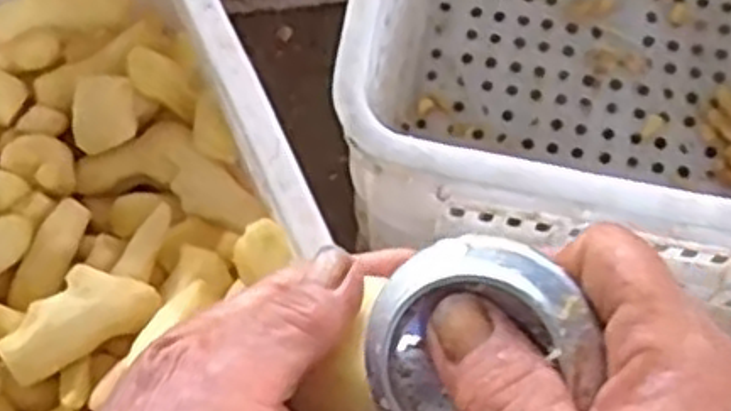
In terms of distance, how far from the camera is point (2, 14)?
1.953 ft

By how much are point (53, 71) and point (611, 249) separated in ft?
1.523

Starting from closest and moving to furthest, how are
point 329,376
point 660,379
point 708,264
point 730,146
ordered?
point 660,379, point 329,376, point 708,264, point 730,146

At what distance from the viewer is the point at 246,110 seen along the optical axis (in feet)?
1.562

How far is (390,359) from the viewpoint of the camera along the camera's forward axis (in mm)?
256

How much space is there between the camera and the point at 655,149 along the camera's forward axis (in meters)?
0.760

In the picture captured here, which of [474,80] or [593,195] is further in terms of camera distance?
[474,80]

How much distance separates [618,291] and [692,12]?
633 millimetres

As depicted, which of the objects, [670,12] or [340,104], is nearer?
[340,104]

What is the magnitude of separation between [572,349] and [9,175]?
1.418 ft

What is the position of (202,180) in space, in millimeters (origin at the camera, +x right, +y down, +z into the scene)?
(-99, -15, 595)

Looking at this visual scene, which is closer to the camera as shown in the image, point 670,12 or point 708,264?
point 708,264

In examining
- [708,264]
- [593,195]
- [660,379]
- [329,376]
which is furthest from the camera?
[708,264]

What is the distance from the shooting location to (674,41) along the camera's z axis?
790mm

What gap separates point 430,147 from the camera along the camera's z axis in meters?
0.463

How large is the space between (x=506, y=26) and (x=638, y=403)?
0.618 m

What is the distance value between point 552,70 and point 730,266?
0.283 metres

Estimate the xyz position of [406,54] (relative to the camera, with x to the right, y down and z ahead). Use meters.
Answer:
(0.032, -0.117, 0.766)

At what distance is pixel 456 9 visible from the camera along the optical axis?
805mm

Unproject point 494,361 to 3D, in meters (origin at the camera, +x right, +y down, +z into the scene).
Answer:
(0.031, 0.038, 0.236)

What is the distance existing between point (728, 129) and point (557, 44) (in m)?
0.148

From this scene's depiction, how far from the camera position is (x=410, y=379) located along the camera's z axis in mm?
258

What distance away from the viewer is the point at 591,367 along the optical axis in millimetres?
237
